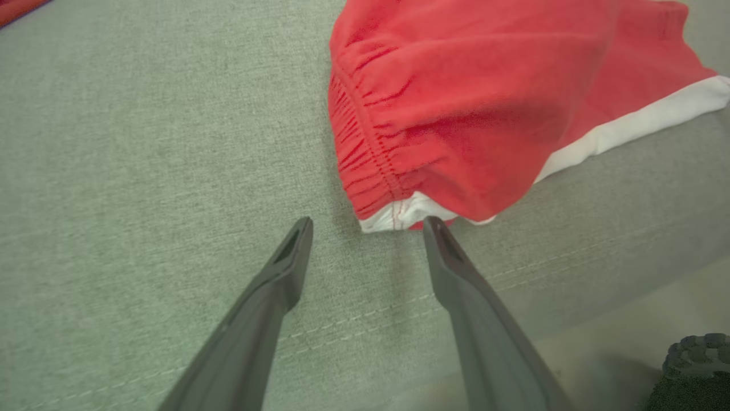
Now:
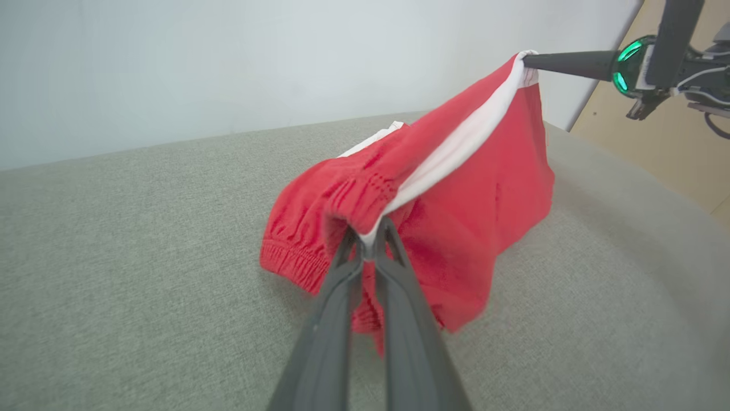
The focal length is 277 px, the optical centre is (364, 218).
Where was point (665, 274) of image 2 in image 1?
out of view
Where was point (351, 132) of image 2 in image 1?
out of view
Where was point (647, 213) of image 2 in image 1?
out of view
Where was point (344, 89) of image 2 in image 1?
out of view
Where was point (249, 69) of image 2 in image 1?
out of view
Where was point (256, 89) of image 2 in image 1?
out of view
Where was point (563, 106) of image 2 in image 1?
out of view
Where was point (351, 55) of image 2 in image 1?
out of view
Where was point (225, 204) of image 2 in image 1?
out of view
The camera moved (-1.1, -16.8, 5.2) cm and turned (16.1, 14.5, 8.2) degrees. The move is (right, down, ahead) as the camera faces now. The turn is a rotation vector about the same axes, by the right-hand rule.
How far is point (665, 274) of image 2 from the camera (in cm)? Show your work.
Same point in image 1: out of view, so can't triangulate
Depth by eye ≈ 28.9 cm
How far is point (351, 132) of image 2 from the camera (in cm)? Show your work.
Same point in image 1: out of view, so can't triangulate
Depth by eye ≈ 40.4 cm
